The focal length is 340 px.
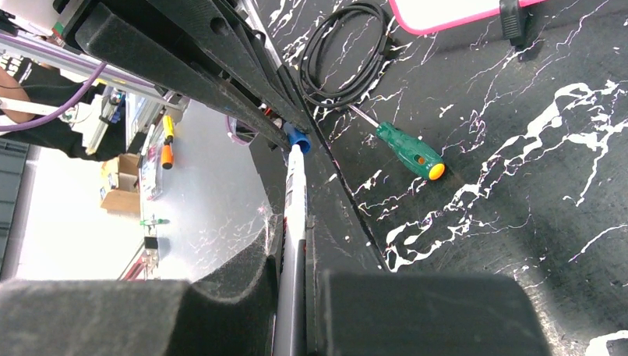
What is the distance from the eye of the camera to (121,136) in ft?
4.463

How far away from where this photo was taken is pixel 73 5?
0.143 m

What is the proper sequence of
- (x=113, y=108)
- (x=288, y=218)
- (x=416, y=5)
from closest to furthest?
(x=288, y=218), (x=416, y=5), (x=113, y=108)

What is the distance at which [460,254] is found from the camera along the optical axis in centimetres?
28.2

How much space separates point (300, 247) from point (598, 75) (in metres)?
0.265

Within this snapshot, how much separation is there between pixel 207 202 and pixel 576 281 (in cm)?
55.1

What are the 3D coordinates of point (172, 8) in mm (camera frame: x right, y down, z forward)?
(-64, -77, 153)

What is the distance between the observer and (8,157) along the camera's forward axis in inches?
84.03

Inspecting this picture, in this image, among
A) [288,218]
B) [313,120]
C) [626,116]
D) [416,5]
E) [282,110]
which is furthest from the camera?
[313,120]

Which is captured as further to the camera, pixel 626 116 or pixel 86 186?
pixel 86 186

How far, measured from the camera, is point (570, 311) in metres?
0.223

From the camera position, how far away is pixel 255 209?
1.674 ft

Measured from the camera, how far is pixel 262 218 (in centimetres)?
48.8

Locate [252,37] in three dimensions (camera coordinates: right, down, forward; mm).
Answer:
(-41, -92, 222)

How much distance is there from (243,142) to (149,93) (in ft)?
1.043

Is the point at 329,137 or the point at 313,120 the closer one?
the point at 329,137

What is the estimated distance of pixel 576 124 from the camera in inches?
9.57

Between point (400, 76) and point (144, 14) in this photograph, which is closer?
point (144, 14)

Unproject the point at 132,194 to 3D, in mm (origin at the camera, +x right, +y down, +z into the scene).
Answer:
(-1308, 116, 2426)

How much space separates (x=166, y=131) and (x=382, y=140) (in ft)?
2.085

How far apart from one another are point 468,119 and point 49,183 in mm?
2688

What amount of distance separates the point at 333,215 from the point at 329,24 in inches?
10.52

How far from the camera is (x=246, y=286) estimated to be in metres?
0.071
